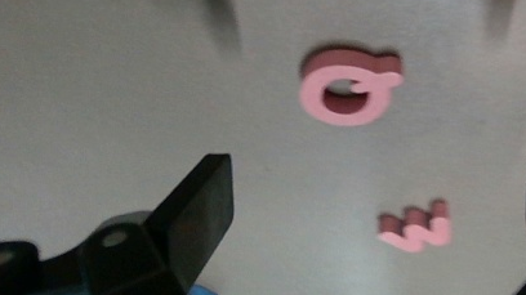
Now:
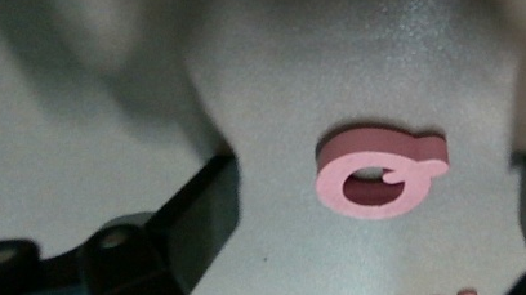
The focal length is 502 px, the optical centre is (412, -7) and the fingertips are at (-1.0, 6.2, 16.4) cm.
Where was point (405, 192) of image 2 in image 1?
[371, 101]
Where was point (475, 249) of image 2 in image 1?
[438, 160]
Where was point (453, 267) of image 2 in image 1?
[422, 176]
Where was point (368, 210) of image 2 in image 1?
[342, 118]
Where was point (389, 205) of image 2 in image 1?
[359, 113]
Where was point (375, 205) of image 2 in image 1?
[348, 113]
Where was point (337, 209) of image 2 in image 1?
[318, 117]
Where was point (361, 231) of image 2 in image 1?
[339, 137]
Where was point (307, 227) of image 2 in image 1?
[296, 135]
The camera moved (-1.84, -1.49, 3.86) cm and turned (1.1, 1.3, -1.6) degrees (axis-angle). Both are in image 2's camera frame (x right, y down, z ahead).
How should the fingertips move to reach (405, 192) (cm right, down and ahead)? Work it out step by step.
In image 1: (371, 101)
Lens distortion: small
Without the rotation = (371, 101) rotated by (-1.1, -1.3, 1.6) degrees = (356, 110)
Shift in y = 110 - 192 = -82 px
Pixels from centre = 110 - (-7) = 117 px
Depth = (focal length * move down - pixels from centre * move ahead) / shift = (502 * (-1.49) - 117 * 3.86) / (-82) = (-747.98 - 451.62) / (-82) = -1199.6 / (-82) = 14.6 cm
Right of the camera = (x - centre x) * depth / focal length = (405 - 412) * 14.6 / 502 = -0.2 cm
Down from the camera = (y - centre y) * depth / focal length = (192 - (-7)) * 14.6 / 502 = 5.8 cm
Offset = (right, down, depth) - fingertips = (-0.2, 5.8, 14.6) - (-1.0, 6.2, 16.4) = (0.8, -0.4, -1.8) cm
Is that point where the fingertips would close? yes
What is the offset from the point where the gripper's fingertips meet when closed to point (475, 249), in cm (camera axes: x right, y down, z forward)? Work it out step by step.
In image 1: (438, 160)
Lens distortion: small
Without the rotation = (438, 160) rotated by (-1.1, -1.3, 1.6) degrees = (422, 171)
Shift in y = 171 - 249 = -78 px
Pixels from centre = 171 - (-7) = 178 px
Depth = (focal length * move down - pixels from centre * move ahead) / shift = (502 * (-1.49) - 178 * 3.86) / (-78) = (-747.98 - 687.08) / (-78) = -1435.06 / (-78) = 18.4 cm
Right of the camera = (x - centre x) * depth / focal length = (475 - 412) * 18.4 / 502 = 2.3 cm
Down from the camera = (y - centre y) * depth / focal length = (249 - (-7)) * 18.4 / 502 = 9.4 cm
Offset = (right, down, depth) - fingertips = (2.3, 9.4, 18.4) - (-1.0, 6.2, 16.4) = (3.3, 3.2, 2.0) cm
Is that point where the fingertips would close? no
